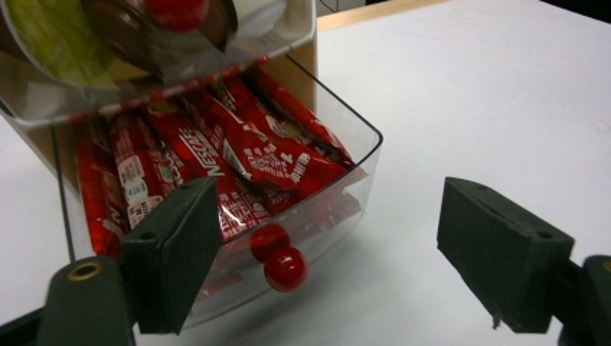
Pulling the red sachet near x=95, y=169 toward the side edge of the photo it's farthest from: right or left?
right

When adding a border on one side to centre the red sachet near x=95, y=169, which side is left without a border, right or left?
right

